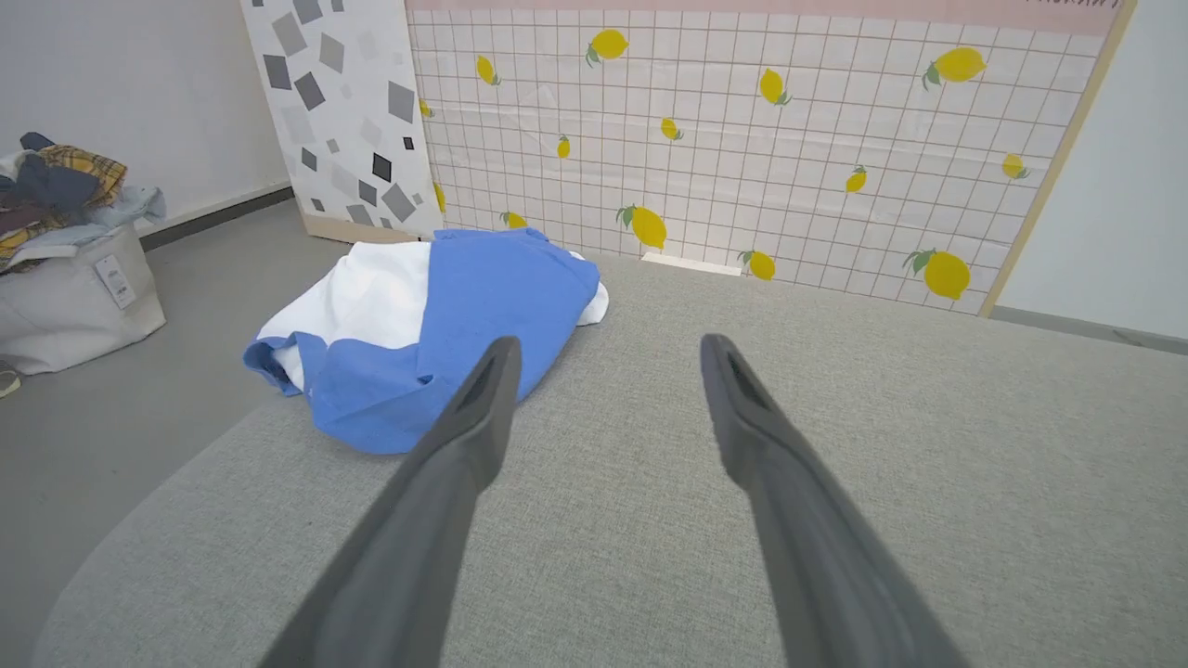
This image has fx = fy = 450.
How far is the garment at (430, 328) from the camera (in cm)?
34.4
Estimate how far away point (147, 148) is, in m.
1.34
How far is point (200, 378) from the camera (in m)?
0.92
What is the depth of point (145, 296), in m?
1.03
